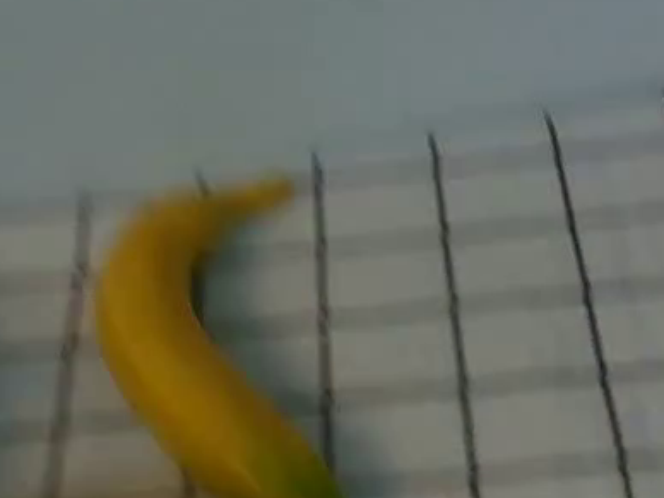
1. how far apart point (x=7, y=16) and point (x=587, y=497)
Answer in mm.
265 mm.
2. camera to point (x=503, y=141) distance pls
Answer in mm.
620 mm.
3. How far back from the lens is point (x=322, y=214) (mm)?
603 mm.
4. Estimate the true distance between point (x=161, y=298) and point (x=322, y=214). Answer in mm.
88 mm.
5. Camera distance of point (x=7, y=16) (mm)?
561 mm.
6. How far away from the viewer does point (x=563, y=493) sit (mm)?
503 mm.
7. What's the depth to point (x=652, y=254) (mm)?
569 mm.
